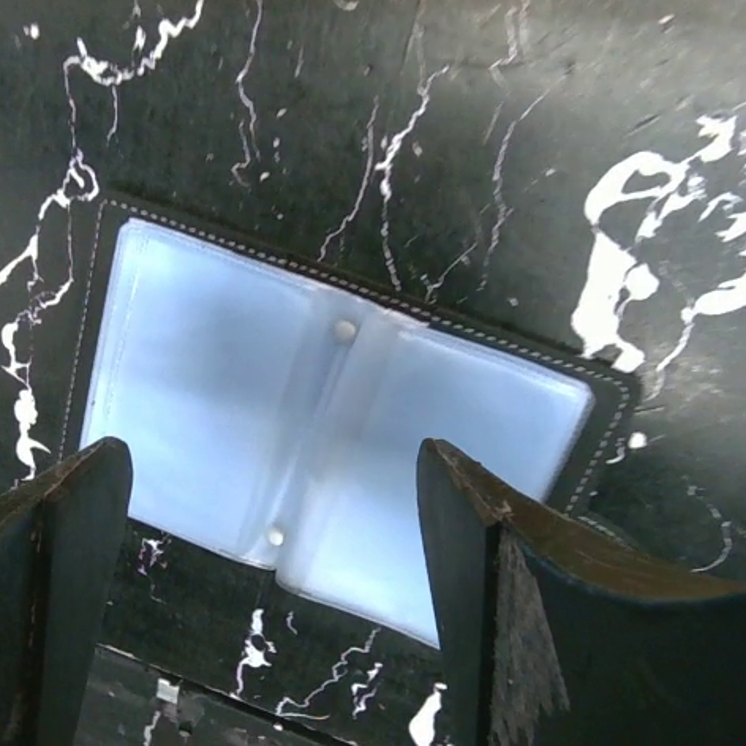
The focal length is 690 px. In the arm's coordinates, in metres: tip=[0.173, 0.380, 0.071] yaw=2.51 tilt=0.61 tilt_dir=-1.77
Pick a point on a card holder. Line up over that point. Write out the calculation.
Card holder: pixel (272, 378)
Where the gripper would land: (323, 382)
Error right in the image ≈ -0.015 m
Error up in the image ≈ 0.000 m
Image right, in the arm's axes = (cos(yaw), sin(yaw)) = (cos(2.51), sin(2.51)) = (-0.807, 0.590)
Image up, in the arm's axes = (-sin(yaw), cos(yaw)) = (-0.590, -0.807)
Move = error right * image right + error up * image up = -0.015 * (-0.807, 0.590) + 0.000 * (-0.590, -0.807) = (0.012, -0.009) m
New position = tip + move = (0.173, 0.380) + (0.012, -0.009) = (0.185, 0.371) m
Length of the move = sqrt(0.012^2 + (-0.009)^2) = 0.015 m
Lined up to begin with (within 0.02 m)? 0.015 < 0.02, so yes
